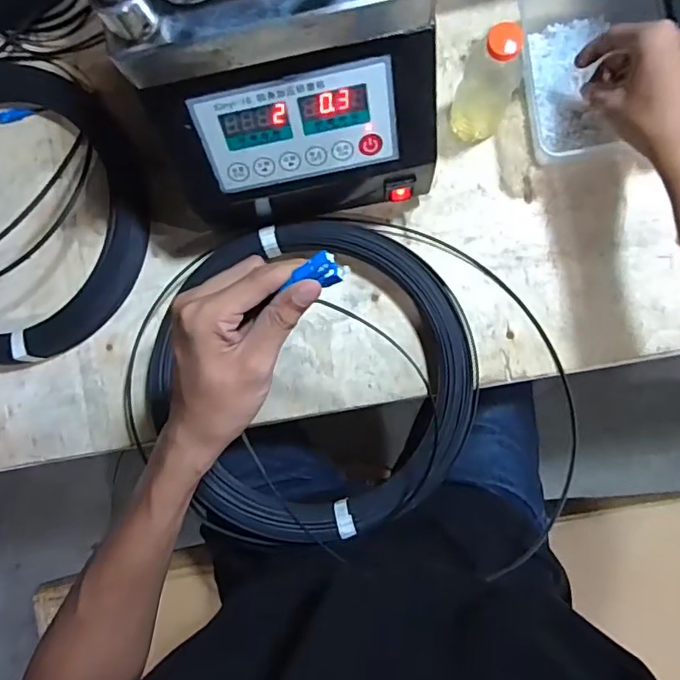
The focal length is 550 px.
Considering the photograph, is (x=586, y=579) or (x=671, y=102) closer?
(x=671, y=102)

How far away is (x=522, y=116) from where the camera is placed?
0.573 metres

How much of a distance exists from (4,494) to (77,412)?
1.212m

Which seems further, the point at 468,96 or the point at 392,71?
the point at 468,96

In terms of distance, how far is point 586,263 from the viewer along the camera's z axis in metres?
0.558

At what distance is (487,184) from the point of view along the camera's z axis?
57.4 cm

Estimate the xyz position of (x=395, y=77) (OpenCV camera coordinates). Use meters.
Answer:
(0.041, -0.194, 0.415)

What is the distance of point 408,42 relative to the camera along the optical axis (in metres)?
0.396

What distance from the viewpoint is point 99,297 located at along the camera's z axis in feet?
1.881

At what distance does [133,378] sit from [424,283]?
12.29 inches

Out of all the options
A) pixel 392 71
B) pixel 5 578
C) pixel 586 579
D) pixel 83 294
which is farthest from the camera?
pixel 5 578

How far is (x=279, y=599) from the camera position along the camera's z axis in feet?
1.350

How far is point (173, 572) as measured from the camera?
27.14 inches

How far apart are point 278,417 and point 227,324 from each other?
10.67 inches

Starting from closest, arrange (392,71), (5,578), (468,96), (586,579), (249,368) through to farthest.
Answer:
(249,368)
(392,71)
(468,96)
(586,579)
(5,578)

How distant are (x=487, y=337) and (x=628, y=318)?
13.5cm

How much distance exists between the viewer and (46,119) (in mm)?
614

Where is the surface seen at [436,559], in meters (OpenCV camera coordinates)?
(0.078, 0.178, 0.445)

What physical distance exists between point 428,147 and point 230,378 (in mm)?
266

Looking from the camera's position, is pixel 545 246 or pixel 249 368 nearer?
pixel 249 368

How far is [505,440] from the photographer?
62.8 centimetres

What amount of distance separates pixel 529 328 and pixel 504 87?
0.225 meters

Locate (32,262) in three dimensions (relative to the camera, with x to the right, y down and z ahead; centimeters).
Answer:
(-34.3, -8.6, 60.7)
